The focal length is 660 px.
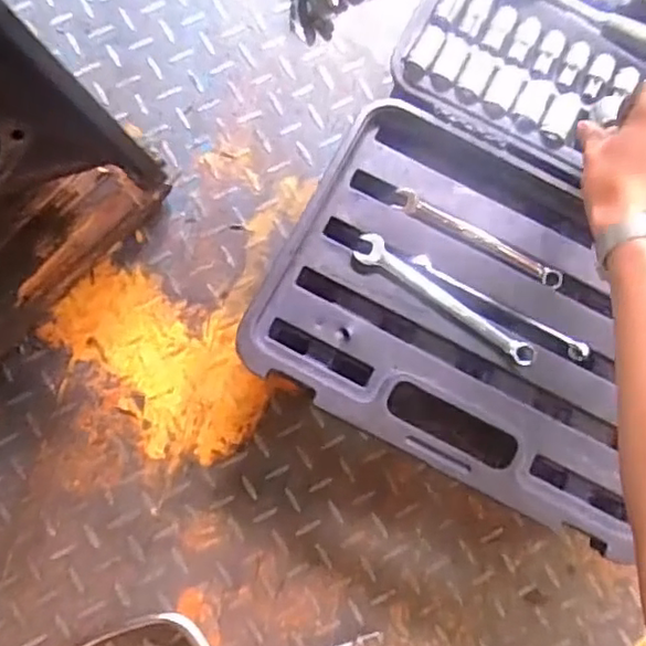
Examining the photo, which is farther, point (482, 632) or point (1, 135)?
point (482, 632)

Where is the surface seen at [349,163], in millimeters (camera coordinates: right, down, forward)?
(24, -142, 592)

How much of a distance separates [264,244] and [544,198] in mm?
259

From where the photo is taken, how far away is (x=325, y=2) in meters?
0.645

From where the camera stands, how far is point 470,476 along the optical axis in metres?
0.536

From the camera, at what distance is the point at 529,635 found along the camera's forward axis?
583mm

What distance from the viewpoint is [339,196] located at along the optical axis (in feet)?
1.909

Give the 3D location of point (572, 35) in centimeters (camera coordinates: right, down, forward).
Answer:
(22.9, -26.4, 60.8)

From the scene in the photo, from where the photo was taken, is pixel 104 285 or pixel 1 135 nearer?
pixel 1 135

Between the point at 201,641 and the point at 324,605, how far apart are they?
0.109 meters

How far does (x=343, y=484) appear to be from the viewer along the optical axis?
59.6cm

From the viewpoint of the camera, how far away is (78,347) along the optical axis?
0.608 m

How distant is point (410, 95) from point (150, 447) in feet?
1.293

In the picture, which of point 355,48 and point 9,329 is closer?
point 9,329

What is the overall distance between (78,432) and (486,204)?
41.8 centimetres

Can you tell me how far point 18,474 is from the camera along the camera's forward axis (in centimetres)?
59.7

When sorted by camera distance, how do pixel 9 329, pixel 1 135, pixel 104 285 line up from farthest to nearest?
pixel 104 285 → pixel 9 329 → pixel 1 135

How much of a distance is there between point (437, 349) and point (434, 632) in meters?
0.250

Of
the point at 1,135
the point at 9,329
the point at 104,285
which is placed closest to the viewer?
the point at 1,135

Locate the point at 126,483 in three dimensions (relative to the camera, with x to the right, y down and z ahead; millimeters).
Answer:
(-175, 143, 595)

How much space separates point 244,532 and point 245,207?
297mm

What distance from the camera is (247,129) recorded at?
0.635m

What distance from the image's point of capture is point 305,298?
56.8cm
